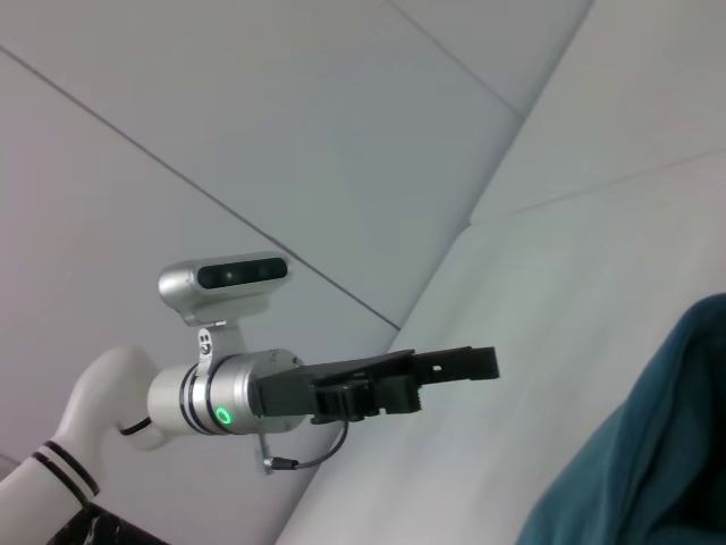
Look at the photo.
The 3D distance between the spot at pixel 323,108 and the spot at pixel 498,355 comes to 44.8 centimetres.
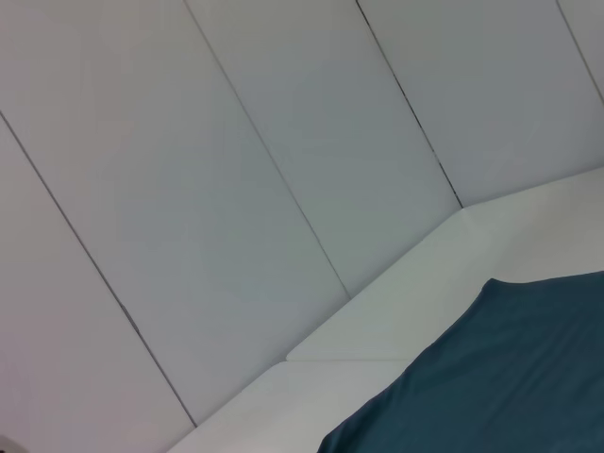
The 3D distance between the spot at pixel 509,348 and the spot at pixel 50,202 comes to 67.4 centimetres.
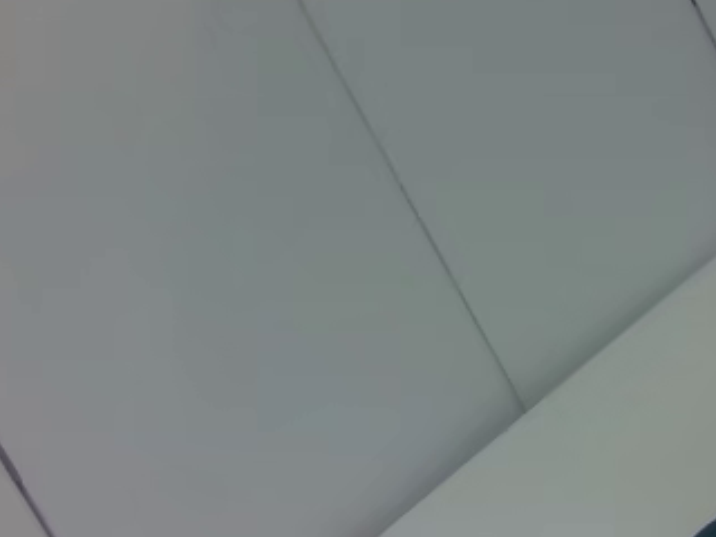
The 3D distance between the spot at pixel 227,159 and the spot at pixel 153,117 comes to 6.2 centimetres.
